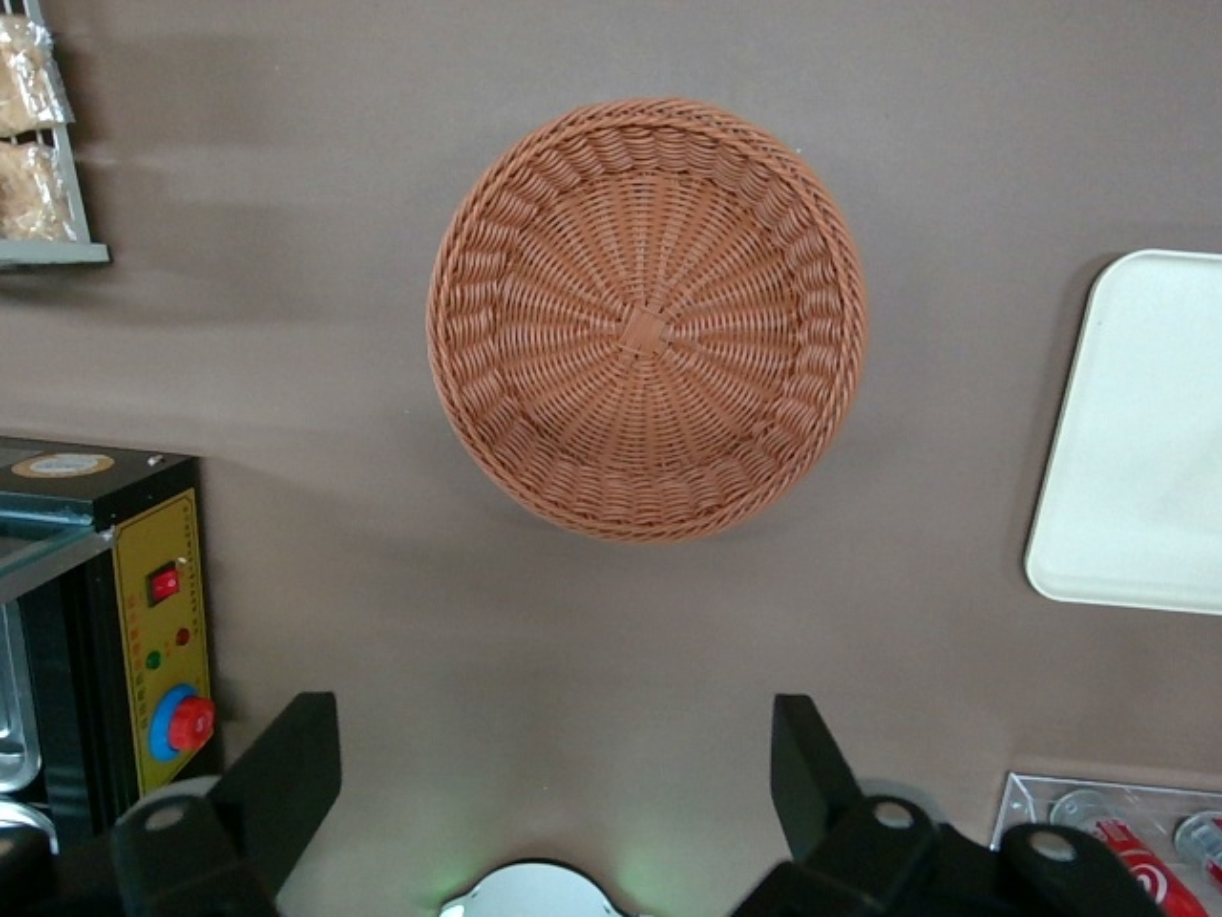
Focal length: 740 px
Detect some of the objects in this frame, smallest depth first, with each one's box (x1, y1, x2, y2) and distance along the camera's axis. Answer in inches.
gray rack: [0, 0, 111, 269], 19.0 in
black and yellow machine: [0, 437, 221, 848], 20.2 in
round wicker basket: [428, 99, 867, 543], 20.9 in
white plastic tray: [1025, 250, 1222, 613], 22.1 in

